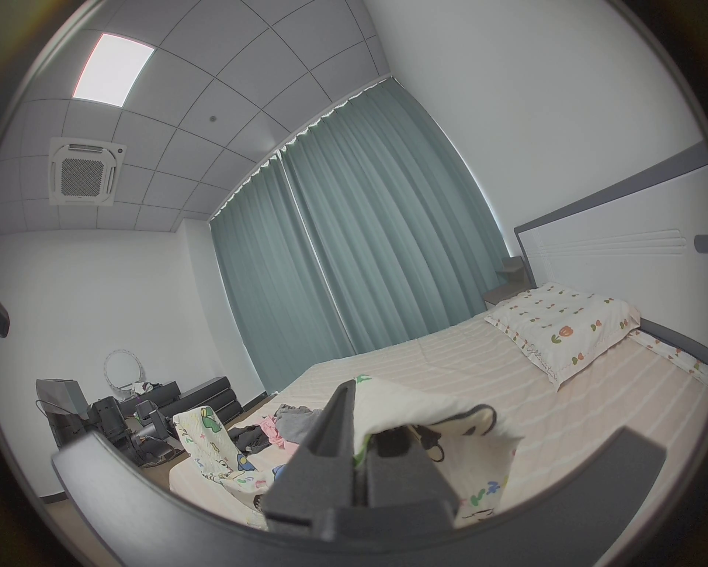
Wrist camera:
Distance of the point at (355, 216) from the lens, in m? 1.72
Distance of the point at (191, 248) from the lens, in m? 2.22
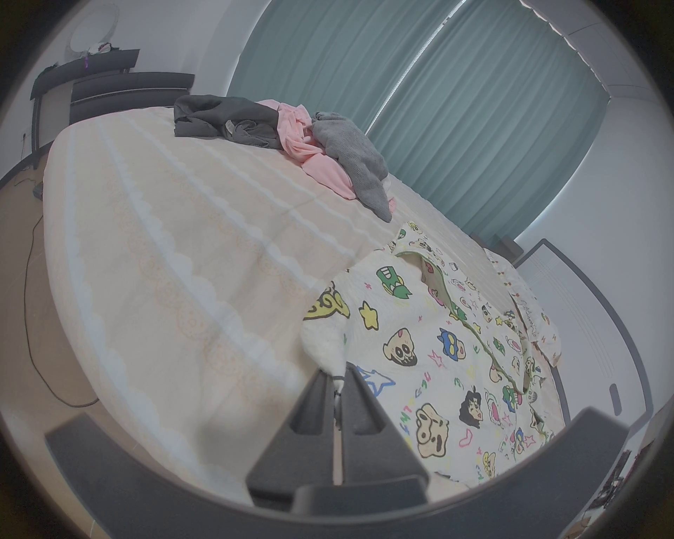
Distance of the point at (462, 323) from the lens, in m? 0.22
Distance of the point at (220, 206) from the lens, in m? 0.17
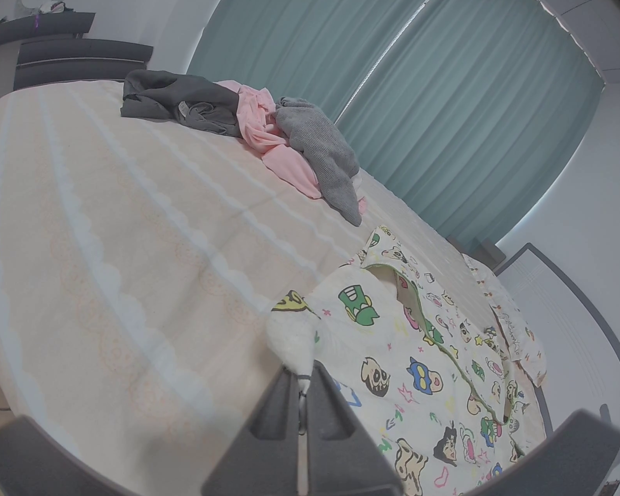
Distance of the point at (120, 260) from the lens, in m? 0.10
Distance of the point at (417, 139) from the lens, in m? 1.25
